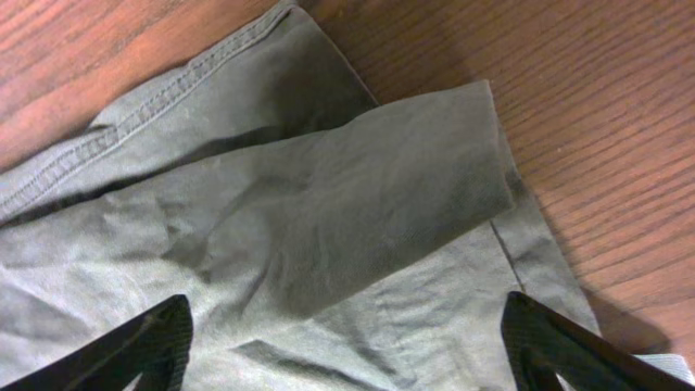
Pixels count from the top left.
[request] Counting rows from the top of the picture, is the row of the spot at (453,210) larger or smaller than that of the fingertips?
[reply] smaller
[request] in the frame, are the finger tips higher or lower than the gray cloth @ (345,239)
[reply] lower
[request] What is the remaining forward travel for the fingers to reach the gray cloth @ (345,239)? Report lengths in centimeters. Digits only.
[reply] 6.0
